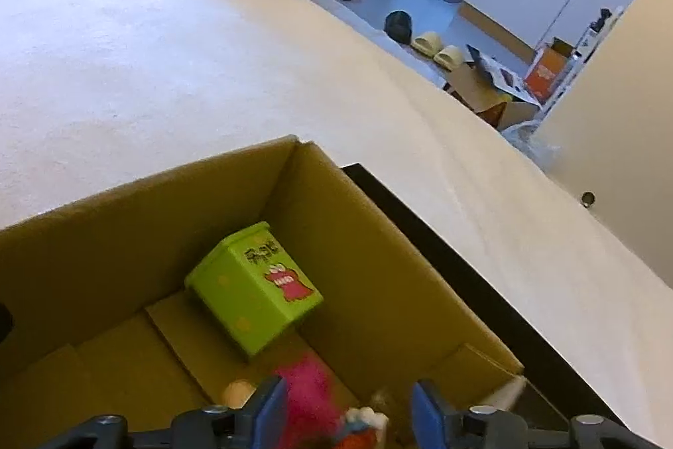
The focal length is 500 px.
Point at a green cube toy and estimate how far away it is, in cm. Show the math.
Location: (252, 284)
Endpoints: (219, 244), (285, 328)
Apparent size = sqrt((285 - 219)^2 + (328 - 244)^2) = 107 px
Physical size: about 4.8 cm
Depth = focal length * physical size / apparent size = 500 * 4.8 / 107 = 22.4 cm
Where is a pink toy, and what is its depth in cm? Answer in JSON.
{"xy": [314, 416], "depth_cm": 21.9}
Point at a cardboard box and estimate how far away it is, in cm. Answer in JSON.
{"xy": [108, 333], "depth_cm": 21.7}
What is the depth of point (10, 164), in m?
0.26
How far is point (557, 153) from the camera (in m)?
1.36
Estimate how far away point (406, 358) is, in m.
0.23
